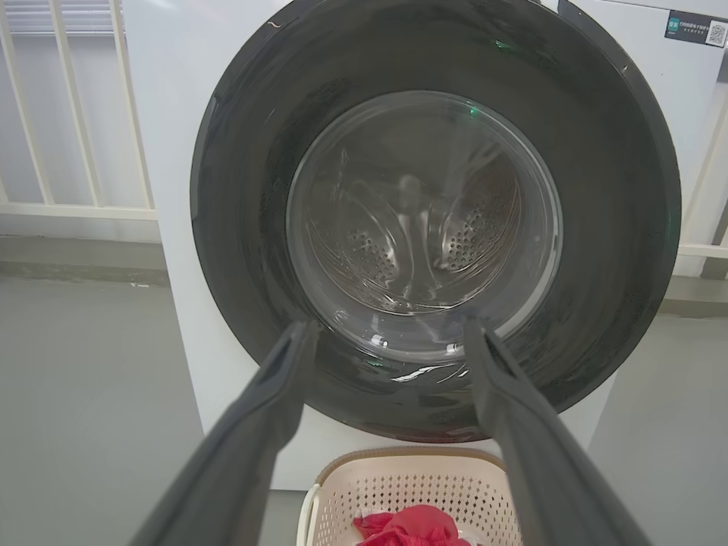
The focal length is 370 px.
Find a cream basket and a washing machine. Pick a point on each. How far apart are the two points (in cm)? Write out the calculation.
Cream basket: at (382, 480), depth: about 57.9 cm
Washing machine: at (419, 154), depth: about 41.8 cm
Difference in the image plane: about 45.4 cm
Depth difference = 57.9 - 41.8 = 16.1 cm
Straight-line distance = sqrt(difference in the image plane^2 + depth difference^2) = sqrt(45.4^2 + 16.1^2) = 48.2 cm
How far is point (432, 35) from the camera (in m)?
0.319
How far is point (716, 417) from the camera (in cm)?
88.9
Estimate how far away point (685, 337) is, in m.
1.253
